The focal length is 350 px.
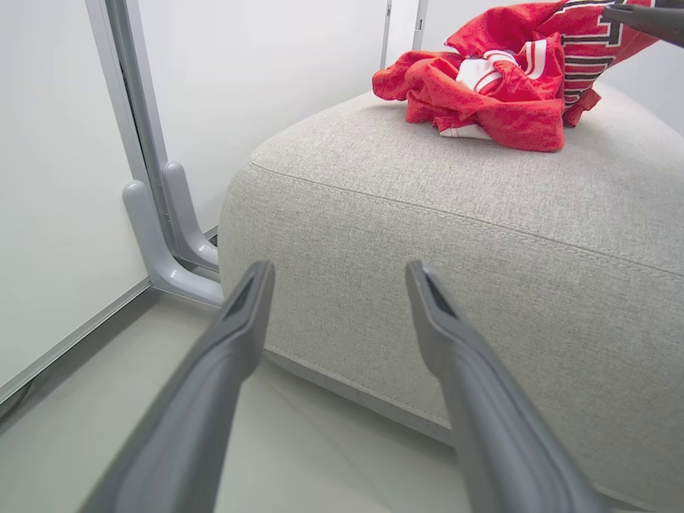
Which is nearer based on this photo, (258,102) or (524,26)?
(524,26)

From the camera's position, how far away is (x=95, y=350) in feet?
1.836

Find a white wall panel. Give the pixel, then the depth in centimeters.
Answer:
(3, 179), 36.0 centimeters

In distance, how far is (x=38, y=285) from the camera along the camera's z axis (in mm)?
426

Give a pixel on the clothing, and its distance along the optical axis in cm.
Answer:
[494, 100], 29.2 cm

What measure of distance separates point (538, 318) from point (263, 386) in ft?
1.303

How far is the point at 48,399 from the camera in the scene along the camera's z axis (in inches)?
19.26

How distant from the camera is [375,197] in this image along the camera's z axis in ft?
0.975

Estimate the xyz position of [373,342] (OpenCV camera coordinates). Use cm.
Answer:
(3.0, 8.2, 33.7)

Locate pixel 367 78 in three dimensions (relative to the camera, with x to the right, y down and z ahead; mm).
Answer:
(91, -649, 1250)

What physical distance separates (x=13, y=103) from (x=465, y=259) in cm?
47.0

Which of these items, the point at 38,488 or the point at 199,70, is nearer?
the point at 38,488

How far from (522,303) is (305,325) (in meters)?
0.210

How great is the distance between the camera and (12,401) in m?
0.478

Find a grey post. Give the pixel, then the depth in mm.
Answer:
(163, 227), 596 mm

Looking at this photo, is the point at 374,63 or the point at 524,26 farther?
the point at 374,63

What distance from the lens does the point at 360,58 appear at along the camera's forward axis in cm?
114.0

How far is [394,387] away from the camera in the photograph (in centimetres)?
35.8

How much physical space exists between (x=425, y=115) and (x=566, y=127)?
15.8 cm

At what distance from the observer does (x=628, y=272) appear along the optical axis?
0.756ft
